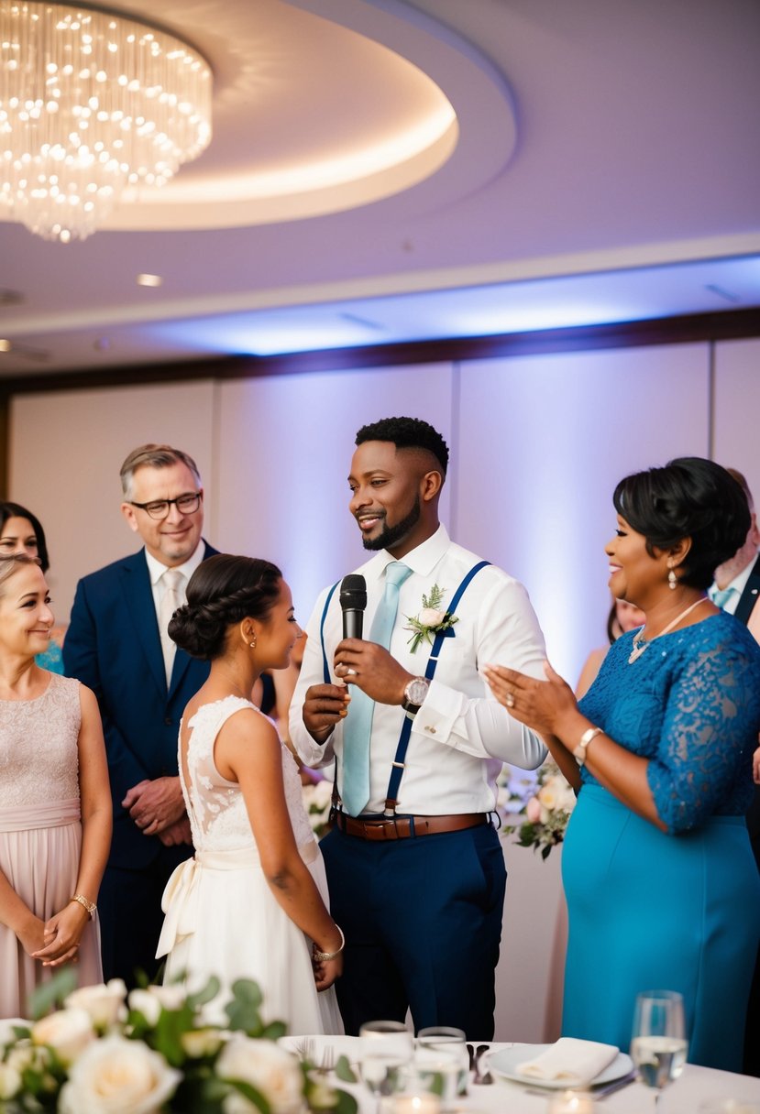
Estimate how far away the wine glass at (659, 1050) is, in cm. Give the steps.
Edge pixels: (657, 990), (657, 1110)
True size ≈ 15.4 cm
Size in pixels = 1110 - 990 = 120 px
Focal length ≈ 1260 px
Depth = focal length × true size / size in pixels = 1260 × 15.4 / 120 = 161.7 cm
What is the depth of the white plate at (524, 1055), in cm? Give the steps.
Edge pixels: (485, 1063), (632, 1072)
True size ≈ 22.5 cm
Size in pixels = √((632 - 485)² + (1072 - 1063)²) = 147 px
Depth = focal length × true size / size in pixels = 1260 × 22.5 / 147 = 192.9 cm
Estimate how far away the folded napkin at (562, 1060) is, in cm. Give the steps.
Edge pixels: (518, 1072), (618, 1049)
True size ≈ 15.5 cm
Size in pixels = √((618 - 518)² + (1072 - 1049)²) = 103 px
Depth = focal length × true size / size in pixels = 1260 × 15.5 / 103 = 189.6 cm
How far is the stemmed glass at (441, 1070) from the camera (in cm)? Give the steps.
Edge pixels: (444, 1027), (444, 1105)
True size ≈ 9.7 cm
Size in pixels = 1105 - 1027 = 78 px
Depth = focal length × true size / size in pixels = 1260 × 9.7 / 78 = 156.7 cm
